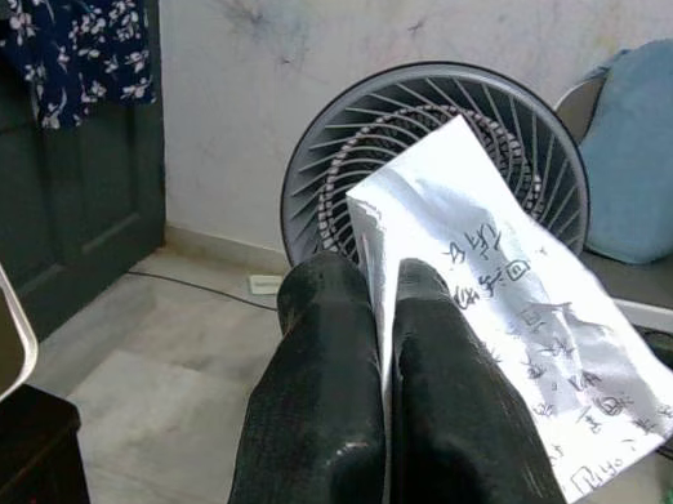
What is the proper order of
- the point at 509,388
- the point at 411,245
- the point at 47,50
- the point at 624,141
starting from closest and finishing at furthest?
the point at 509,388, the point at 411,245, the point at 47,50, the point at 624,141

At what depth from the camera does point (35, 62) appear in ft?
2.760

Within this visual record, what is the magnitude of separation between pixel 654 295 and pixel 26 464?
953 millimetres

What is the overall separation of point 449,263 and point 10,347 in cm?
43.0

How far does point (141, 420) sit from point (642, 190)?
1.051 metres

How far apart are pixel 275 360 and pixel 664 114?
1.156 meters

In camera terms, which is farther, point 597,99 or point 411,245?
point 597,99

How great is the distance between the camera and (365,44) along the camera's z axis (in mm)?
1191

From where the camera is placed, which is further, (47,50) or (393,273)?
(47,50)

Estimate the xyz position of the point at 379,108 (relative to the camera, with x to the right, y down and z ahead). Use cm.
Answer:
(3.5, -11.6, 42.6)

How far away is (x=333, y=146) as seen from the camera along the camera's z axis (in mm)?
440

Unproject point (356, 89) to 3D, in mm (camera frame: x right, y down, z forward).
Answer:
(16, -131, 425)

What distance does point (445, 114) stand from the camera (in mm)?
421

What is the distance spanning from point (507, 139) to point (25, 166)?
0.922 meters

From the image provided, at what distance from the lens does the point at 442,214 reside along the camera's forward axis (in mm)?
101

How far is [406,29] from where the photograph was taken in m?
1.159

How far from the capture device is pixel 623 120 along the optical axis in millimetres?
1017

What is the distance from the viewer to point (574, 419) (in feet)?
0.334

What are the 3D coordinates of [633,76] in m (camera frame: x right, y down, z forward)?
(0.572, -0.338, 1.022)

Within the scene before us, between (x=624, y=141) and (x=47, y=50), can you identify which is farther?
(x=624, y=141)

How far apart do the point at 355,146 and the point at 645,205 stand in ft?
2.652

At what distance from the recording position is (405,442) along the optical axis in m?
0.061

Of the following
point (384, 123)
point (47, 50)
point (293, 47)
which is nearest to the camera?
point (384, 123)
